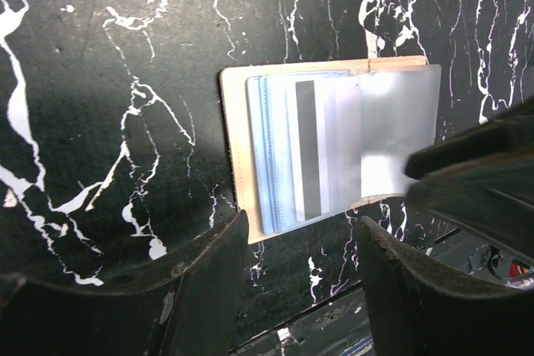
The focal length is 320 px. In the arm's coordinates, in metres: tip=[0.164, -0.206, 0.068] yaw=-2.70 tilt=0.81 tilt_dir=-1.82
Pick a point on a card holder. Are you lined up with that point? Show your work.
Card holder: pixel (235, 148)
Where the gripper would land, going straight down: (256, 192)
Offset right in the picture ~ -0.010 m
Offset up in the picture ~ 0.027 m
Picture right, in the arm's axes = (cos(yaw), sin(yaw)) = (cos(-2.70), sin(-2.70)) = (-0.904, -0.427)
Picture up, in the arm's axes = (-sin(yaw), cos(yaw)) = (0.427, -0.904)
Move = offset right * picture right + offset up * picture up = -0.010 * (-0.904, -0.427) + 0.027 * (0.427, -0.904) = (0.021, -0.020) m
Target = tip + move = (0.164, -0.206) + (0.021, -0.020) = (0.185, -0.226) m
Distance to move = sqrt(0.021**2 + (-0.020)**2) = 0.029 m
Lined up (within 0.02 m)? 0.029 >= 0.02, so no
